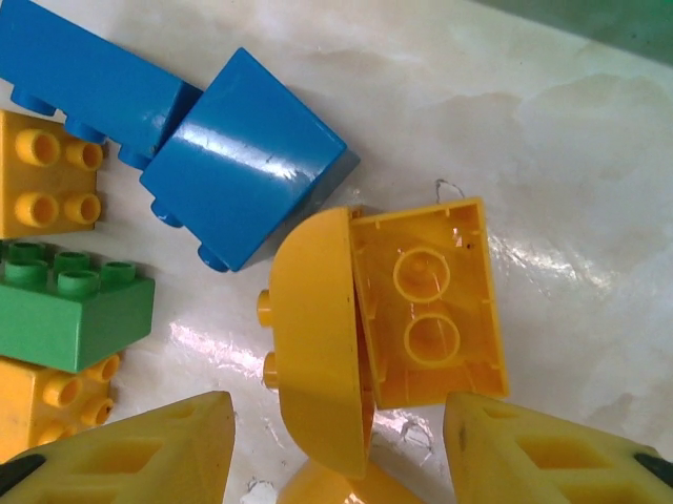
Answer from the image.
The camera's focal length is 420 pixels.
Between the table located at [557, 137] and the tipped yellow lego located at [426, 305], the distance is 5.8 centimetres.
Between the spot at [585, 195] and the spot at [583, 419], the distance is 6.4 centimetres.
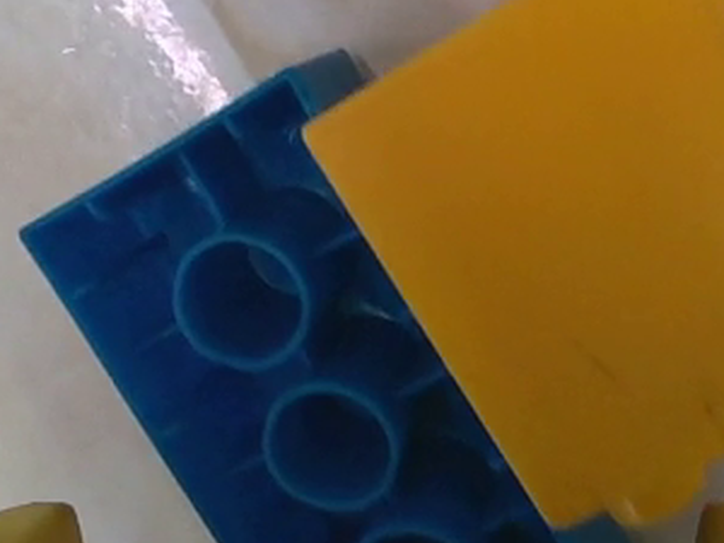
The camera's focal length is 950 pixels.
Between the blue brick located at [312, 450] and the yellow-orange brick located at [602, 232], the distance is 3.6 centimetres.
Between the spot at [384, 505] and the spot at [146, 61], the distance is 5.4 centimetres.
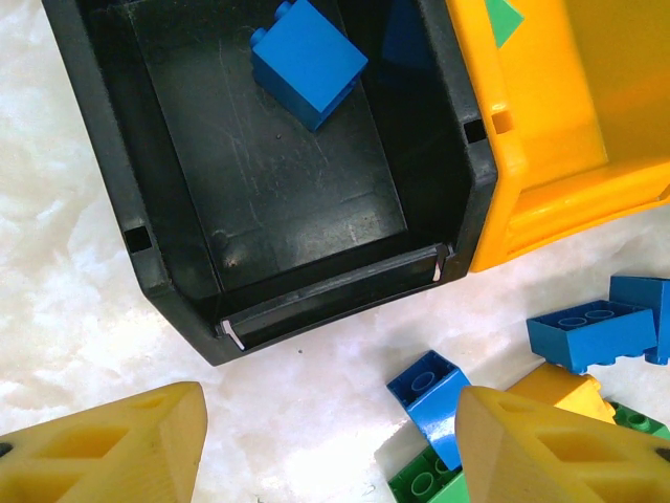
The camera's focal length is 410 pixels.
Between the spot at [443, 244] and the black bin located at [284, 189], the distance is 8.2 centimetres.
Between the spot at [126, 134] and the spot at [187, 167], the distance is 7.1 centimetres.
